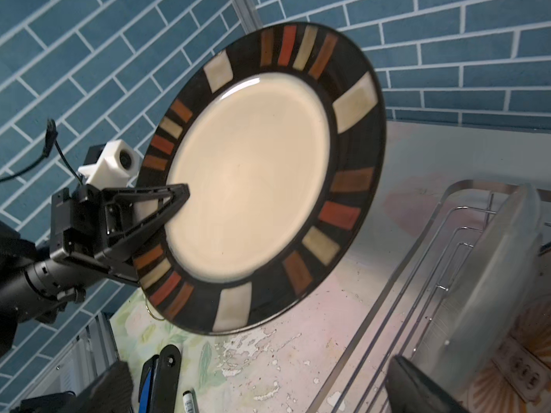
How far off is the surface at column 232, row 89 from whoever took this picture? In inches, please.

~9.5 in.

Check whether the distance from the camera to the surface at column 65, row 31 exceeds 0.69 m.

No.

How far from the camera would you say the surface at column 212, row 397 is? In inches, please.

~14.7 in.

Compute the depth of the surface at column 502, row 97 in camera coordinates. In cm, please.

~45.3 cm.

